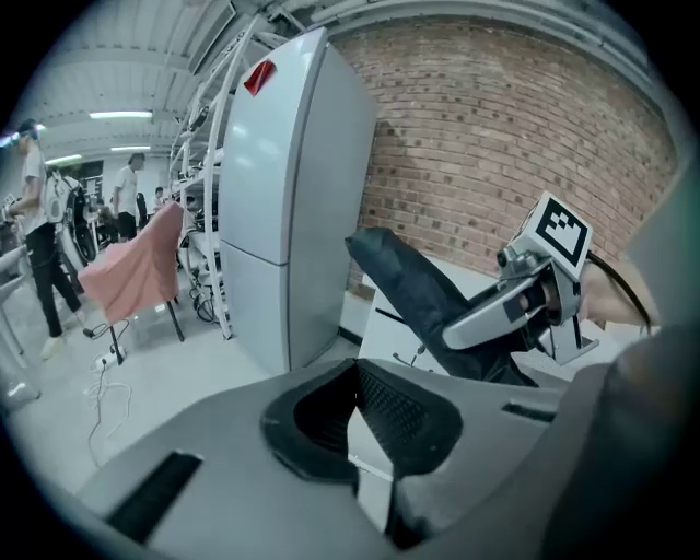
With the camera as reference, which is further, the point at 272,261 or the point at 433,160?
the point at 433,160

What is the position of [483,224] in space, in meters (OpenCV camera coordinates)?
(0.657, -0.272, 0.672)

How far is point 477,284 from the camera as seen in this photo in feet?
2.102

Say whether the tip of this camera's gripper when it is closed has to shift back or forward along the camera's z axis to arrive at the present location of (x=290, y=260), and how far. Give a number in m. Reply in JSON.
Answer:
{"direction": "forward", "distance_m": 0.447}

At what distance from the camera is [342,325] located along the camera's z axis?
48.22 inches

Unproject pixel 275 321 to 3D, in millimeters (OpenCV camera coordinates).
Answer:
(-305, 166, 614)

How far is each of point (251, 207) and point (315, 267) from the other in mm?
353

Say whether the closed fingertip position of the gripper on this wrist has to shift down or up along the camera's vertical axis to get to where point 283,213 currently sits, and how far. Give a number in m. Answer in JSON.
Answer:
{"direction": "up", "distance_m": 0.256}

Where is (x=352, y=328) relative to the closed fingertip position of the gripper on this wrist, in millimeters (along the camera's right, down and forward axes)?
(0, 312, 1082)

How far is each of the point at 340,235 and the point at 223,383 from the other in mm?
1019

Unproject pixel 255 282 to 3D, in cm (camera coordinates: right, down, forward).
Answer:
(-38.9, 1.4, 61.3)

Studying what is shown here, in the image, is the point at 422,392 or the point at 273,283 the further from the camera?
the point at 273,283

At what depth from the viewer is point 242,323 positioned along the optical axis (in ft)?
2.676

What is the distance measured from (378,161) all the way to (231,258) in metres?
0.949

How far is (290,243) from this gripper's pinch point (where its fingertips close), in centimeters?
50.3

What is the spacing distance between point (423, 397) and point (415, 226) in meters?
0.920

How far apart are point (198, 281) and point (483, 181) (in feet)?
6.177

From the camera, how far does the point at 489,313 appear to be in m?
0.103

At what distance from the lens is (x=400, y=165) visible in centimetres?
79.0

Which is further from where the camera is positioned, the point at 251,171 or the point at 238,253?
the point at 238,253

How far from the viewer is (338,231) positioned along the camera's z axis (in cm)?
78.3

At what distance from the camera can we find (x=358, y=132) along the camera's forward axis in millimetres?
619

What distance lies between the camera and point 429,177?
2.425 ft

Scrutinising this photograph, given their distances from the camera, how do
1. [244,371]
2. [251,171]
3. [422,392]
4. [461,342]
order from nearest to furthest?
[422,392] < [461,342] < [251,171] < [244,371]

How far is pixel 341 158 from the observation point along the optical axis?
1.963ft

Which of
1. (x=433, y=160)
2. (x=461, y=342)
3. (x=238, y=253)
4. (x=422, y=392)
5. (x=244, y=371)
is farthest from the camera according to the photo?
(x=244, y=371)

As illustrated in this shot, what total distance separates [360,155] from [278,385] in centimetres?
93.0
